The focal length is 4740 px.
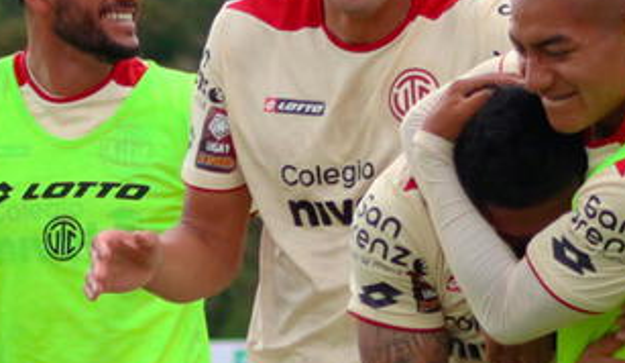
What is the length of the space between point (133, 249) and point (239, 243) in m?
1.34

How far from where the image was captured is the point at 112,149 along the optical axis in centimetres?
1308

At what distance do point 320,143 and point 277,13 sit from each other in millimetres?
406

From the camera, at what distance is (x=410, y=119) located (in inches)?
374

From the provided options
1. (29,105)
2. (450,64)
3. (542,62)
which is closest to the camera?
(542,62)

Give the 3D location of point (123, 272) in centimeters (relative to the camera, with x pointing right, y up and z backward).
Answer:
(-41, -20, -1026)

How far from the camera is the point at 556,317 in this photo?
8984 mm

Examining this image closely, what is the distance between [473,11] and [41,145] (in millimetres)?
2245

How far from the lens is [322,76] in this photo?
11.2m

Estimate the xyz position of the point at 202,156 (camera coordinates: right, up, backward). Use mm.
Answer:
(-264, 61, -11408)

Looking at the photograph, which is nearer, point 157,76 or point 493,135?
point 493,135

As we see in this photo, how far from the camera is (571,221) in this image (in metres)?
8.83

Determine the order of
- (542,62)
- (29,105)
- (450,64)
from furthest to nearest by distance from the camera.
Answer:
(29,105), (450,64), (542,62)

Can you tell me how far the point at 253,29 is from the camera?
445 inches

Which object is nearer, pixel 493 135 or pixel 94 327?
pixel 493 135

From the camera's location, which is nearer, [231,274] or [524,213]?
[524,213]

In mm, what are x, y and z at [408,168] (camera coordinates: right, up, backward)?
(194, 27, -9607)

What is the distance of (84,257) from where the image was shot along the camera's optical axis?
12807 millimetres

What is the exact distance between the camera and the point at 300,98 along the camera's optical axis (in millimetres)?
11191

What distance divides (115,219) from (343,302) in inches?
74.7

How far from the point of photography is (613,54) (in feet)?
29.0

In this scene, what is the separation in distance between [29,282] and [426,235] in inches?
134

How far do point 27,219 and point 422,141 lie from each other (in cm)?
372
